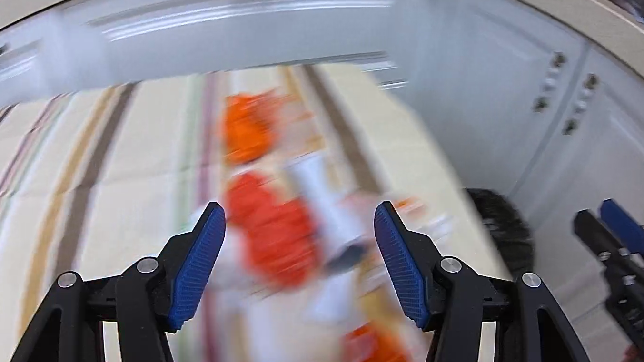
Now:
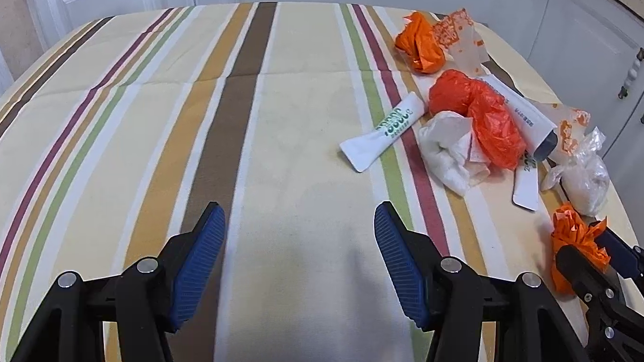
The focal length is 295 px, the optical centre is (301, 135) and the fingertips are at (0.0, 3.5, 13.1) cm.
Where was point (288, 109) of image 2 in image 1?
[109, 225]
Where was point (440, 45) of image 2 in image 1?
[259, 128]
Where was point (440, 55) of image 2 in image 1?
[261, 140]
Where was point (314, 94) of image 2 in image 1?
[133, 207]
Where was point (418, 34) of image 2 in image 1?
[232, 121]
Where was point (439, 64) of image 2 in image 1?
[259, 151]
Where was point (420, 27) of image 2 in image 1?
[233, 113]
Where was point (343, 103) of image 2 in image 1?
[153, 217]
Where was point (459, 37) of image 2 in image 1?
[277, 117]
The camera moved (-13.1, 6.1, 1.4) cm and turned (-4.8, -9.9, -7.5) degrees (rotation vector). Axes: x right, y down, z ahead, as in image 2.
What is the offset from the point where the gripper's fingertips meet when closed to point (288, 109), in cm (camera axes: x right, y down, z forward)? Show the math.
In image 1: (109, 225)
Lens distortion: too large to triangulate
Depth by eye: about 23.6 cm
Right of the camera = (x - centre x) * depth / focal length = (288 - 301) * 23.6 / 295 = -1.0 cm
Down from the camera = (y - centre y) * depth / focal length = (109 - 135) * 23.6 / 295 = -2.1 cm
Offset = (right, down, depth) - fingertips = (-1.0, -2.1, 23.6) - (0.0, 3.5, 13.1) = (-1.0, -5.6, 10.5) cm
Is that point where the fingertips would close? no
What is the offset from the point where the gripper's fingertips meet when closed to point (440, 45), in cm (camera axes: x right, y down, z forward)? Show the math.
In image 1: (259, 128)
Lens distortion: too large to triangulate
Depth by eye: about 27.3 cm
Right of the camera: about 14.4 cm
Down from the camera: about -9.4 cm
Offset = (right, down, depth) - fingertips = (14.4, -9.4, 27.3) - (0.0, 3.5, 13.1) = (14.4, -12.9, 14.2) cm
Is that point where the fingertips would close? no
